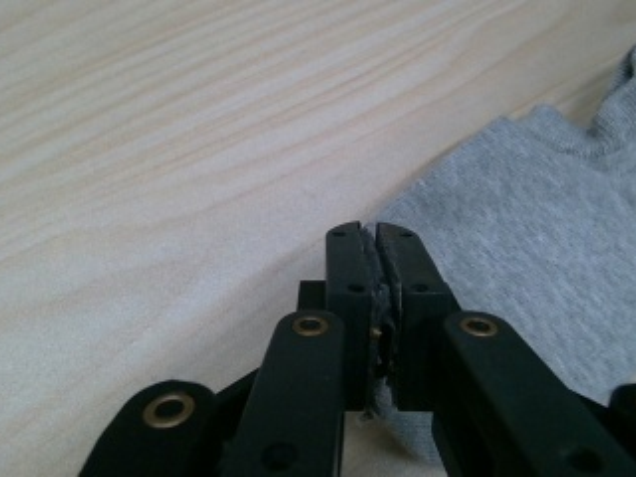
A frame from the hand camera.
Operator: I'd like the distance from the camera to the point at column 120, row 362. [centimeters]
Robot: 11 centimeters.
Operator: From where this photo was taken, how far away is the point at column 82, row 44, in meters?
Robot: Maybe 0.15 meters.
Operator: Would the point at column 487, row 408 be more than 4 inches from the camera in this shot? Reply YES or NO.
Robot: NO
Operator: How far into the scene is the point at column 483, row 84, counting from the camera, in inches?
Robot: Looks like 6 inches.
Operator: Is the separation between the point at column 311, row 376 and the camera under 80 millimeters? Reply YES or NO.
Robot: YES
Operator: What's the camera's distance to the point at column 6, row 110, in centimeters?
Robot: The depth is 14 centimeters.
